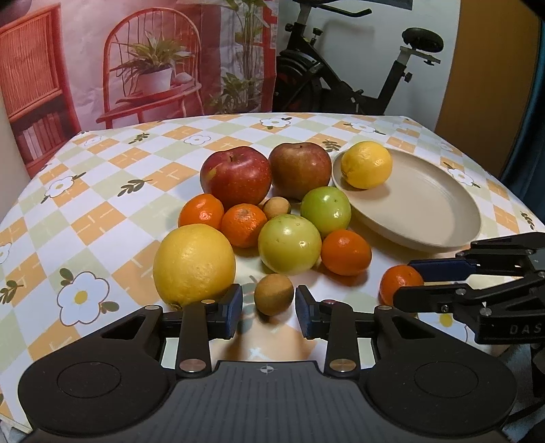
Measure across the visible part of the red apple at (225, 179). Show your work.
Actual span ≈ 6.5 cm
Edges: (200, 183), (270, 172)
Apparent span = √((270 - 200)² + (183 - 172)²) = 71 px
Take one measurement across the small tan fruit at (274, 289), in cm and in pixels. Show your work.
Actual span ≈ 2.8 cm
Edges: (274, 273), (274, 315)
Apparent span = 315 - 273 = 42 px
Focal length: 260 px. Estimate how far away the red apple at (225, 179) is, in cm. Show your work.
Depth = focal length · actual span / apparent span = 260 · 6.5 / 71 = 23.8 cm
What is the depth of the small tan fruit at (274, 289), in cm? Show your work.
Depth = focal length · actual span / apparent span = 260 · 2.8 / 42 = 17.3 cm
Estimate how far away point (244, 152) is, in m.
0.230
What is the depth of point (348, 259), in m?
0.185
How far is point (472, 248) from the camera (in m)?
0.161
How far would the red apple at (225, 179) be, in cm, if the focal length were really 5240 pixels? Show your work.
Depth = focal length · actual span / apparent span = 5240 · 6.5 / 71 = 479.7 cm
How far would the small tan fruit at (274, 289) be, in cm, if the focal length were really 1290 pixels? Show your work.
Depth = focal length · actual span / apparent span = 1290 · 2.8 / 42 = 86.0 cm
